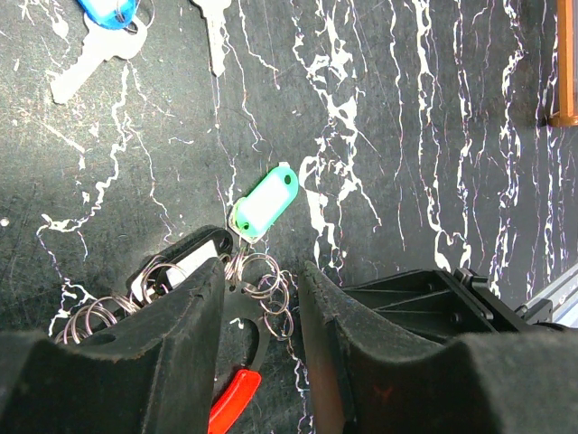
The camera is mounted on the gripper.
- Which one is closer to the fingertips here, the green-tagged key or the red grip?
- The green-tagged key.
